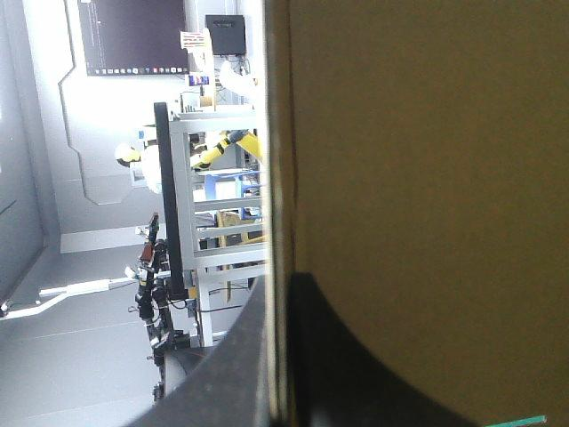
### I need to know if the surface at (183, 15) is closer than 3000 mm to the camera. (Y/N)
N

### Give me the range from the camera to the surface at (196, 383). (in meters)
About 0.070 m from the camera.

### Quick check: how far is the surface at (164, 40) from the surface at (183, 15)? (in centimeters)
They're about 36.8 cm apart.

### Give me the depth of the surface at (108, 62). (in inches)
Estimated at 199.5 in.

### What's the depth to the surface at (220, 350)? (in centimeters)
Somewhere near 8.1 cm.

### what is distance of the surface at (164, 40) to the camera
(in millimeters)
The surface at (164, 40) sits about 5175 mm away.

